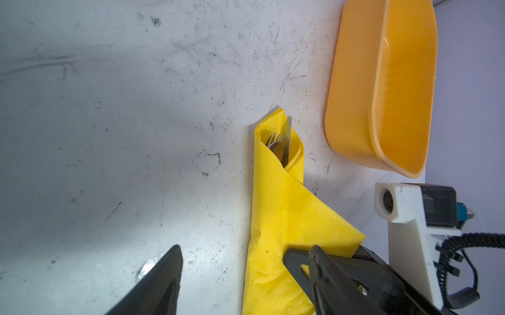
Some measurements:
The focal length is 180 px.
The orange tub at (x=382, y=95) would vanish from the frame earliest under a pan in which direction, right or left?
left
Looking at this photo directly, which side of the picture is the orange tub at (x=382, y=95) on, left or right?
right
